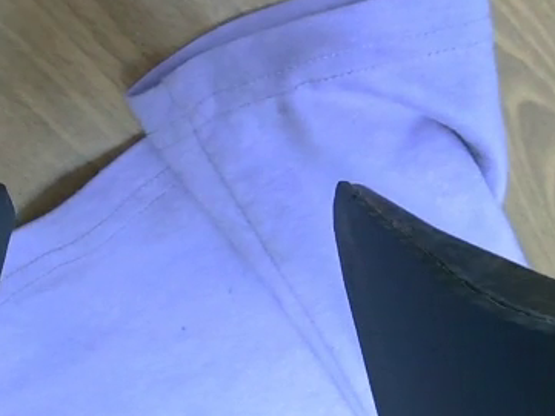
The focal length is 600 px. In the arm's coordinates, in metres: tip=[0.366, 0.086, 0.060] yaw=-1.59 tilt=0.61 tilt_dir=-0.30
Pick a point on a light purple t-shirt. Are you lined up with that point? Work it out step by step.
Light purple t-shirt: pixel (171, 343)
Where the gripper would land if it went straight down: (149, 141)
Error right in the picture ≈ 0.007 m
Error up in the picture ≈ -0.082 m
Picture right, in the arm's axes = (cos(yaw), sin(yaw)) = (cos(-1.59), sin(-1.59)) = (-0.019, -1.000)
Picture up, in the arm's axes = (-sin(yaw), cos(yaw)) = (1.000, -0.019)
Move = error right × picture right + error up × picture up = 0.007 × (-0.019, -1.000) + (-0.082) × (1.000, -0.019) = (-0.082, -0.005) m
Target = tip + move = (0.366, 0.086) + (-0.082, -0.005) = (0.284, 0.081) m
Distance to move = √((-0.082)² + (-0.005)²) = 0.082 m
Lined up (within 0.02 m)? 0.082 ≥ 0.02, so no
